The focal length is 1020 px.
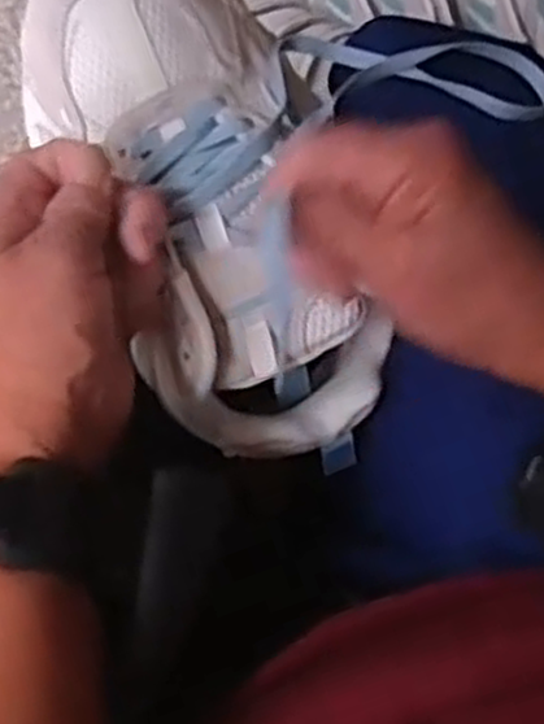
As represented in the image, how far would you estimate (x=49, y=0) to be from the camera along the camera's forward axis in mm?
411

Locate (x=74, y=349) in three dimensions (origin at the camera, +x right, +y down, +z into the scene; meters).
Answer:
(-0.067, -0.004, 0.343)

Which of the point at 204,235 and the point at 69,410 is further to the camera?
the point at 204,235

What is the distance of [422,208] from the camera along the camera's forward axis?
32.2cm

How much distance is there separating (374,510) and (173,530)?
0.129m

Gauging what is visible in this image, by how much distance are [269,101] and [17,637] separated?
246 mm

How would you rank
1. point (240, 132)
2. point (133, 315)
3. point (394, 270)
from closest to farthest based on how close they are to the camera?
point (394, 270)
point (133, 315)
point (240, 132)

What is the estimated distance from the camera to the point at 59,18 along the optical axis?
409 mm

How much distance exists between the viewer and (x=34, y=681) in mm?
306

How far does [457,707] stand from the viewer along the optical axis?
0.311 m

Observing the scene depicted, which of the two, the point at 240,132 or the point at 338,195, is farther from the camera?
the point at 240,132

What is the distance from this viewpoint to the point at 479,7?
0.850 meters

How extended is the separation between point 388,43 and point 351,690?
29.2 centimetres

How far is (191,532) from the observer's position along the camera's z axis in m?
0.360

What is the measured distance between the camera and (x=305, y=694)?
0.343 metres

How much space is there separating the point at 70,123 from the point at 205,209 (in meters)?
0.071

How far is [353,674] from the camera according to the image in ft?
1.118

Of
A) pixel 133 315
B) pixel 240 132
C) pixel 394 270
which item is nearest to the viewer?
pixel 394 270

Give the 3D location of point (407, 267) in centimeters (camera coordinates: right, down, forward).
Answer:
(4.3, -3.0, 33.1)

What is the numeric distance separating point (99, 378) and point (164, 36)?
0.501ft

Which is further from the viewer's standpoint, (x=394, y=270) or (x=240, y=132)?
(x=240, y=132)

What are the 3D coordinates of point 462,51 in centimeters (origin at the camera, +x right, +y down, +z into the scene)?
(8.9, -14.5, 48.0)

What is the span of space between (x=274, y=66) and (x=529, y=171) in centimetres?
12.3
